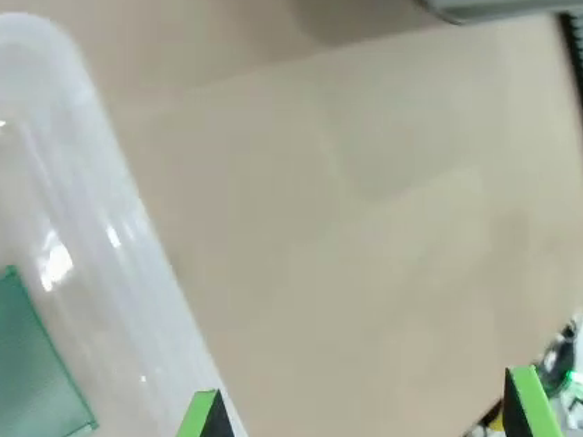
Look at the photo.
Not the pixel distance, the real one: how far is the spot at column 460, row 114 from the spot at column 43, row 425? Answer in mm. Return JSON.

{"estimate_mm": 454}

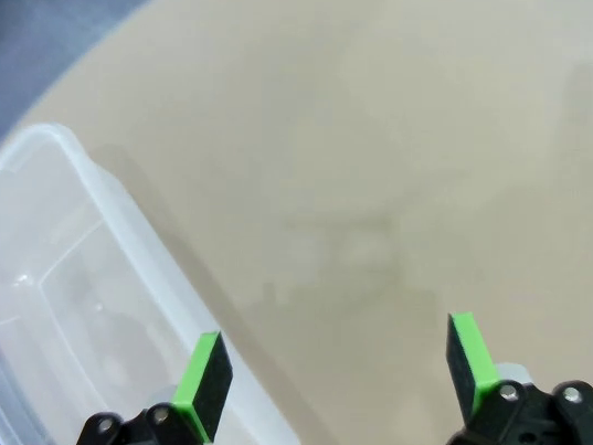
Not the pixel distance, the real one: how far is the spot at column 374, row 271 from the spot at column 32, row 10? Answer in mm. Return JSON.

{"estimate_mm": 2148}

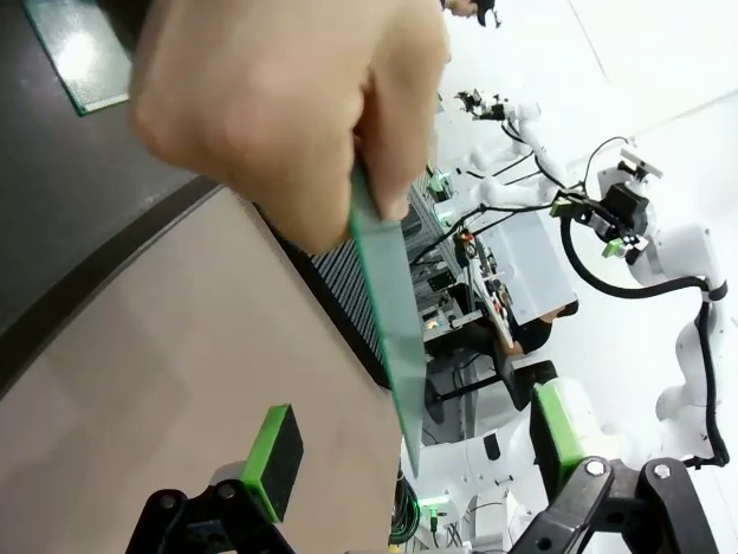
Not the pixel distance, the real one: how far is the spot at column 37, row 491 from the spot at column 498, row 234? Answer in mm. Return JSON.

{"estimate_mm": 2584}

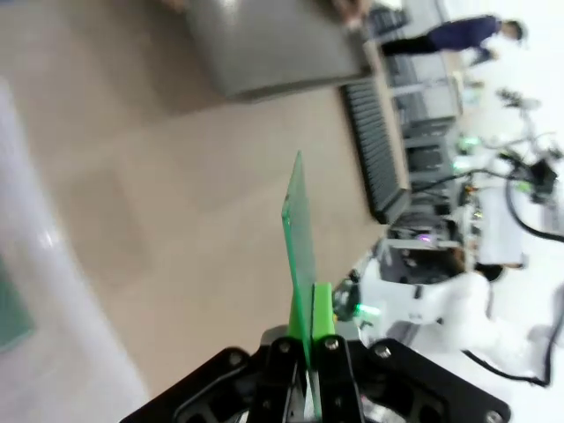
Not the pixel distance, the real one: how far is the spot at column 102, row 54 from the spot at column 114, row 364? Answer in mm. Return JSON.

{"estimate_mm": 359}

